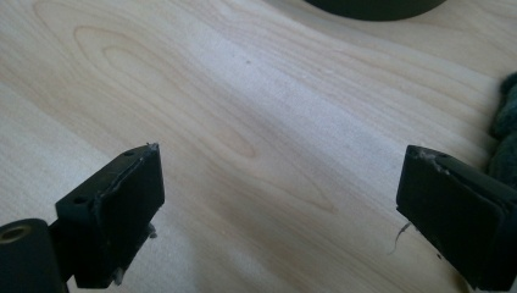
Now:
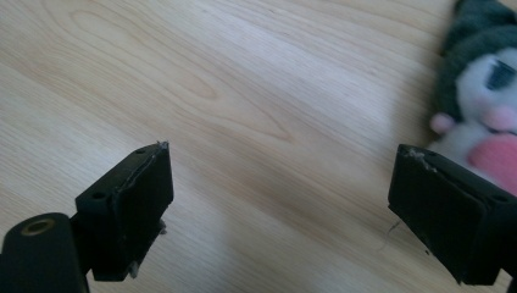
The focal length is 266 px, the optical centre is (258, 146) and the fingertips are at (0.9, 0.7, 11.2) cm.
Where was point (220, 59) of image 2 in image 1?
[262, 114]
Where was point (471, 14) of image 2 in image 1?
out of view
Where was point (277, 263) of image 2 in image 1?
out of view
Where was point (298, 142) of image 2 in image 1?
[341, 213]
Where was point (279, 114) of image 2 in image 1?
[323, 181]
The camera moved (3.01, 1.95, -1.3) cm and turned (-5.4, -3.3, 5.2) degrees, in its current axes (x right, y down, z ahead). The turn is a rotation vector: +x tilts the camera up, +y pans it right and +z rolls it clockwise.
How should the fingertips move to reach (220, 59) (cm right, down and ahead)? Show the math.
In image 1: (262, 114)
Lens distortion: small
Corrected for the turn = (262, 114) rotated by (5.4, 3.3, -5.2) degrees = (273, 87)
Disparity in x = 273 − 220 = 53 px
Pixels from centre = 273 − 258 = 15 px
Depth = (focal length × move right − pixels from centre × move ahead) / disparity = (266 × 3.01 − 15 × (-1.3)) / 53 = (800.66 − (-19.5)) / 53 = 820.16 / 53 = 15.5 cm
Right of the camera = (x − centre x) × depth / focal length = (220 − 258) × 15.5 / 266 = -2.2 cm
Down from the camera = (y − centre y) × depth / focal length = (59 − 146) × 15.5 / 266 = -5.1 cm
Offset = (right, down, depth) − fingertips = (-2.2, -5.1, 15.5) − (0.9, 0.7, 11.2) = (-3.1, -5.8, 4.3) cm
Would closing now pinch that exact spot? no
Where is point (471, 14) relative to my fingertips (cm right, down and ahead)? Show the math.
In image 1: out of view, so can't triangulate
Depth ≈ 12.9 cm
Right of the camera = (x − centre x) × depth / focal length = (471 − 258) × 12.9 / 266 = 10.3 cm
Down from the camera = (y − centre y) × depth / focal length = (14 − 146) × 12.9 / 266 = -6.4 cm
Offset = (right, down, depth) − fingertips = (10.3, -6.4, 12.9) − (0.9, 0.7, 11.2) = (9.4, -7.1, 1.7) cm
Would closing now pinch that exact spot? no
